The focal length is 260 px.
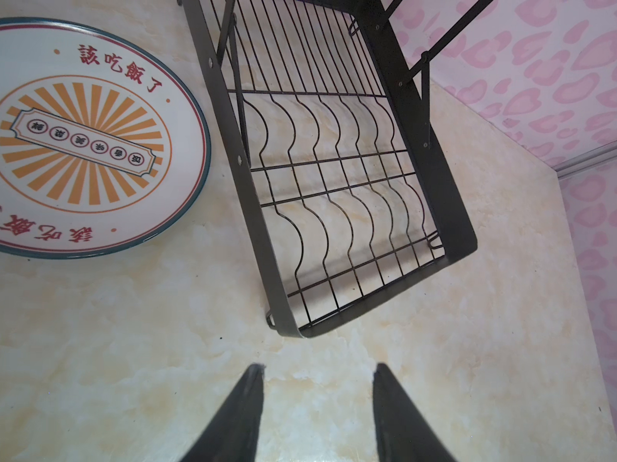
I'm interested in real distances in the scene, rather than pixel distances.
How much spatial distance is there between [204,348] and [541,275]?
2.129ft

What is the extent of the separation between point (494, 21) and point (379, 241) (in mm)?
458

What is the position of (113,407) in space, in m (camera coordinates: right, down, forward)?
(-0.147, 0.125, 0.200)

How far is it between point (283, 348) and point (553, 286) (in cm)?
61.7

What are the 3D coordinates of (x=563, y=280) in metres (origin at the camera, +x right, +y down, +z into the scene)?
(0.578, 0.105, 0.562)

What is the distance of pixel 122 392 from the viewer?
20.5 cm

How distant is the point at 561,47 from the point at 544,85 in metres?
0.08

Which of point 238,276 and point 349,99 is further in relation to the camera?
point 349,99

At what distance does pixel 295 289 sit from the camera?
0.28m

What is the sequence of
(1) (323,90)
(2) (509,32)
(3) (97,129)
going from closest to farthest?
(3) (97,129)
(1) (323,90)
(2) (509,32)

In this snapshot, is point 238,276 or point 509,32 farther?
point 509,32

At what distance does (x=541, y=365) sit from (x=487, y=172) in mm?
353

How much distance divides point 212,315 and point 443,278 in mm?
334

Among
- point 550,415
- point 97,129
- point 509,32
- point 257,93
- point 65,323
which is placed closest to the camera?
point 65,323

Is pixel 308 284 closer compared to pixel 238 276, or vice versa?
pixel 238 276

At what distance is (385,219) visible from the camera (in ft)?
1.20

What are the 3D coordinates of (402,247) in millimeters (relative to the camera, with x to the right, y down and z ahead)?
(132, 22, 357)

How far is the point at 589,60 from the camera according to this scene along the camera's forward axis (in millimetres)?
487

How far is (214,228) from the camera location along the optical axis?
0.874 ft

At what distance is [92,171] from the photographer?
0.23m

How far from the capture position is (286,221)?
0.30 m

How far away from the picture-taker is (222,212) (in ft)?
0.90

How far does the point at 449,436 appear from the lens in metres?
0.32
